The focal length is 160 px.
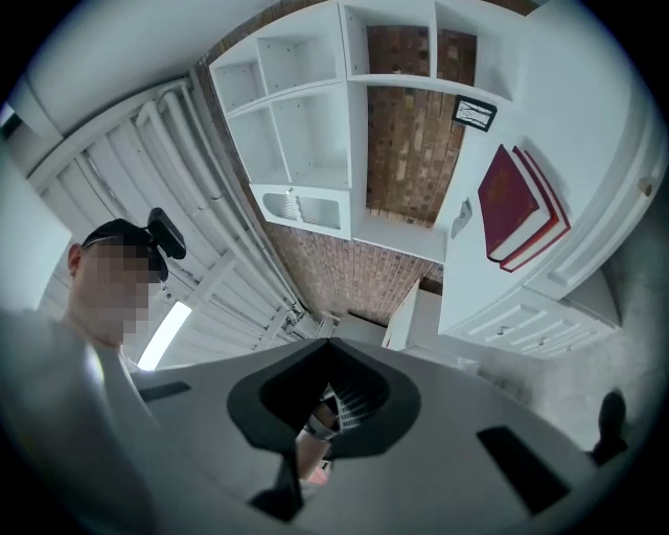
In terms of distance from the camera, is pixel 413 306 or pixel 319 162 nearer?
pixel 319 162

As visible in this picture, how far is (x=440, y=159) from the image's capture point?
0.582 metres

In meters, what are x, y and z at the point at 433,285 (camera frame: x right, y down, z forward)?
(0.895, 0.193, 1.277)

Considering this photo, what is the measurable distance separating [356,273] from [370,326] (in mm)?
1375

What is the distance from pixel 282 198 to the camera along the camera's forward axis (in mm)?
839

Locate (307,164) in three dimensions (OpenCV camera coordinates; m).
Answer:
(-0.138, -0.540, 0.767)

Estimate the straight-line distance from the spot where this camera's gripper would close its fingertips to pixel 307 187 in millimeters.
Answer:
714

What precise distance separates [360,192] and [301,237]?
102.4 cm

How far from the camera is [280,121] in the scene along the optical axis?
507mm

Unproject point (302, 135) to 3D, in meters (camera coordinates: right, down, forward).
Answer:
(-0.152, -0.638, 0.646)

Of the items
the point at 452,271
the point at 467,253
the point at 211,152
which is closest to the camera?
the point at 467,253

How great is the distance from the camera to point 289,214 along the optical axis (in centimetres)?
92.3

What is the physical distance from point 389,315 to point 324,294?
3.589 ft

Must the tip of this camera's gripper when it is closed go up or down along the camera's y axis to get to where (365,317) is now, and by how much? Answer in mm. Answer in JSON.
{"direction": "down", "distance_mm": 864}

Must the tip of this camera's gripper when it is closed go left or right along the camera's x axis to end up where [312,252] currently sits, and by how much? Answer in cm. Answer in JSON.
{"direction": "left", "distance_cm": 23.6}

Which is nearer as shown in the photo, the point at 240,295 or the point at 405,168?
the point at 405,168

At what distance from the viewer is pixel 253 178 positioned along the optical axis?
0.796 metres

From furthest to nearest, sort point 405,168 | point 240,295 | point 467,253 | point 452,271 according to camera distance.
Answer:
point 240,295 > point 405,168 > point 452,271 > point 467,253

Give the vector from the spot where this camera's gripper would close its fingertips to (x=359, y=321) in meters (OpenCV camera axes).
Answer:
(0.451, 0.937, 2.529)

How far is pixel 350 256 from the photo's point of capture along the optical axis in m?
1.520

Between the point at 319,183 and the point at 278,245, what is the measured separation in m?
1.481

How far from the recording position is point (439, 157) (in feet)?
1.890

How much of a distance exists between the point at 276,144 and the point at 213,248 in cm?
170.6

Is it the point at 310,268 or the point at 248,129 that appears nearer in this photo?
the point at 248,129

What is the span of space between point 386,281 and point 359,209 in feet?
3.207

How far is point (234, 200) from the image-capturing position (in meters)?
1.435

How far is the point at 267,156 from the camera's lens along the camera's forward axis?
32.10 inches
